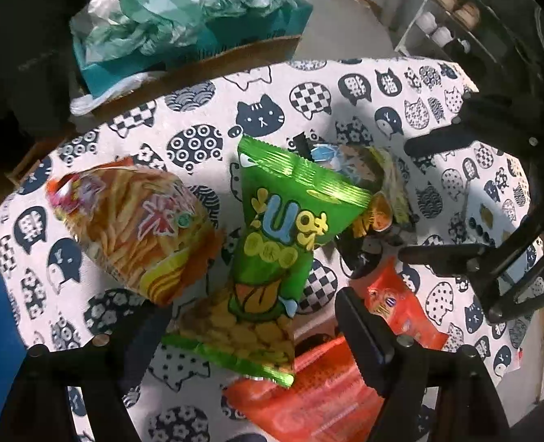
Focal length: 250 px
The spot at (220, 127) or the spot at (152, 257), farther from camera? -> The spot at (220, 127), it's more distant.
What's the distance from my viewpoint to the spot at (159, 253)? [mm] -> It's 95 mm away.
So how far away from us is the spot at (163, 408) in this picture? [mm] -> That's 115 mm.
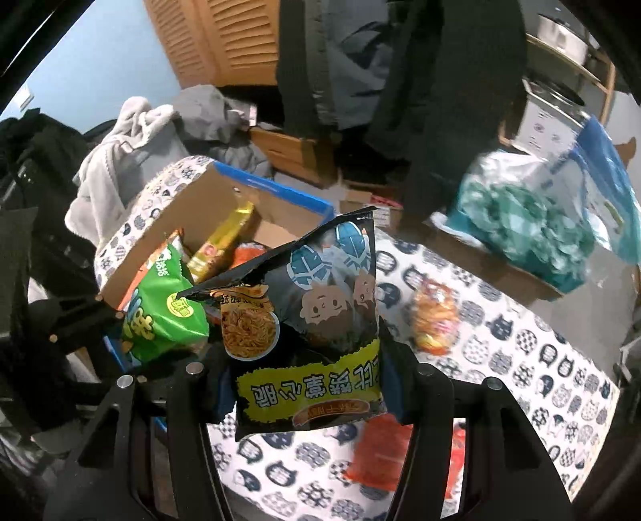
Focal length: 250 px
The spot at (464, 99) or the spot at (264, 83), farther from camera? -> The spot at (264, 83), it's more distant.
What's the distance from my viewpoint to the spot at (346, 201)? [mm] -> It's 681 mm away.
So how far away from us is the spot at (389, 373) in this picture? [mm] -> That's 79 mm.
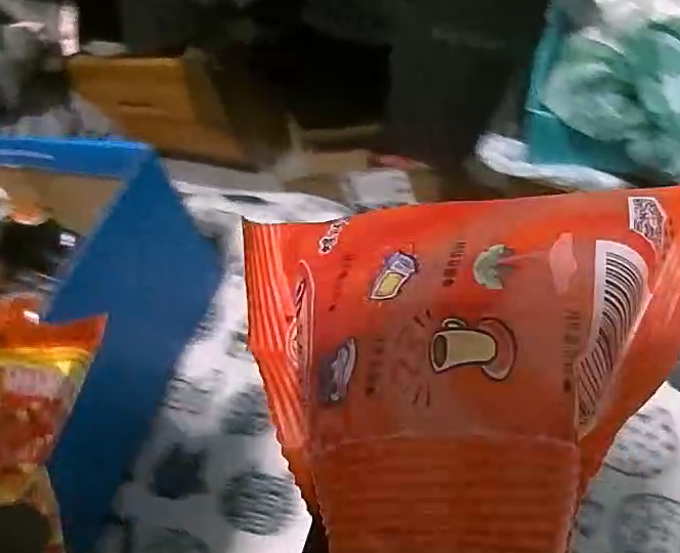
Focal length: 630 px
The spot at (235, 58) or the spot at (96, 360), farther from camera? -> The spot at (235, 58), it's more distant.
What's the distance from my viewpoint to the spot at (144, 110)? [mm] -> It's 947 mm away.
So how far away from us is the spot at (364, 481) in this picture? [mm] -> That's 84 mm.
